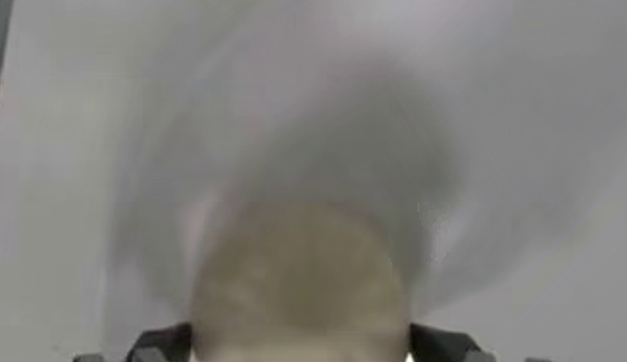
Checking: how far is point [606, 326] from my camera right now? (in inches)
9.8 in
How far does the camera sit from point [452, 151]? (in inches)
9.6 in
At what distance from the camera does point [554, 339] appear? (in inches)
9.8 in
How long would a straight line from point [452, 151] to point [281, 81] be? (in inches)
2.8 in
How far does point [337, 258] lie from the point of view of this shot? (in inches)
9.3 in
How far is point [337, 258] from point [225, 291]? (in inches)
1.7 in
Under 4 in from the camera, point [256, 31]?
No
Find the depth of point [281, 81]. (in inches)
9.0 in
